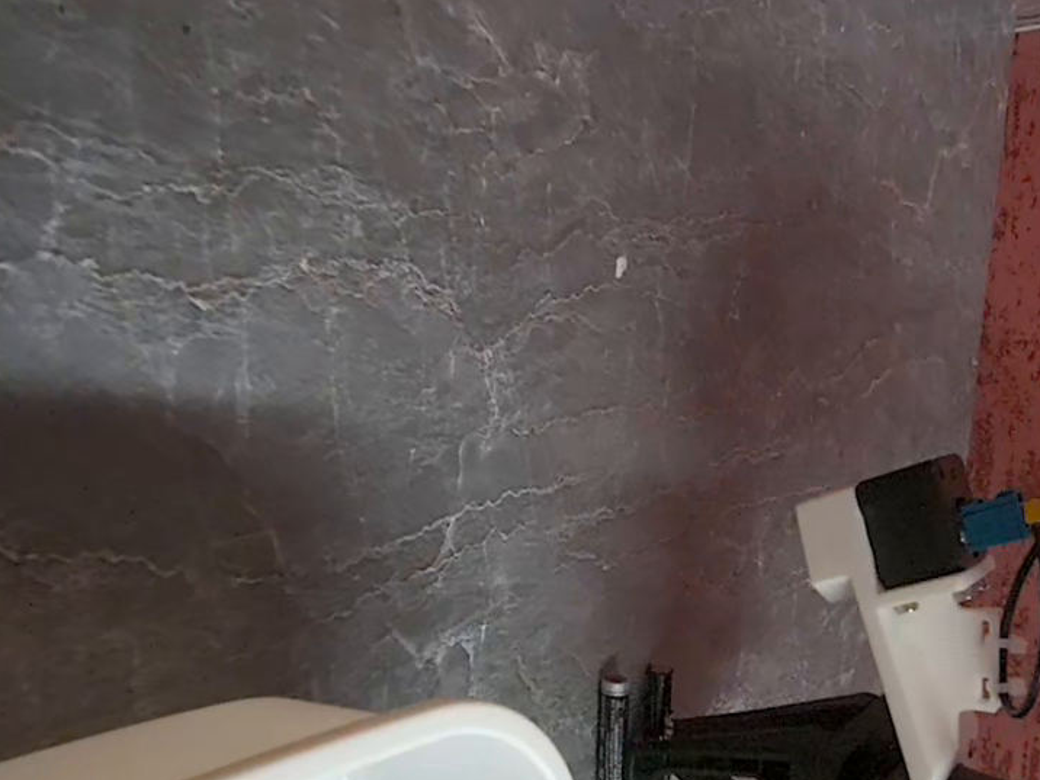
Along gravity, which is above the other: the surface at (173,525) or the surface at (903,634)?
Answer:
the surface at (903,634)
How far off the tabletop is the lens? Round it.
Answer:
7 in
